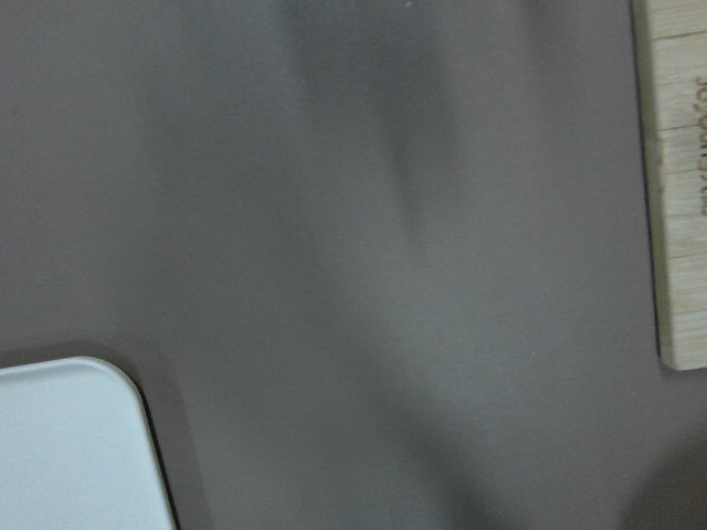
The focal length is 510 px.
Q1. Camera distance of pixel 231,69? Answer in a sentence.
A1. From the viewpoint of this photo, pixel 231,69 is 0.278 metres away.

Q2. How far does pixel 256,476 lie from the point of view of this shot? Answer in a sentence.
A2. The estimated depth of pixel 256,476 from the camera is 0.315 metres.

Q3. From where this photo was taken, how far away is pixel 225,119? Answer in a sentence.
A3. Pixel 225,119 appears at a camera distance of 0.283 metres.

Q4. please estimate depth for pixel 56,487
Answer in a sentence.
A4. The z-distance from the camera to pixel 56,487 is 0.317 metres.

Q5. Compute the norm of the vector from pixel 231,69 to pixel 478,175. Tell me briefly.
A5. Straight-line distance, pixel 231,69 to pixel 478,175: 0.147 metres.

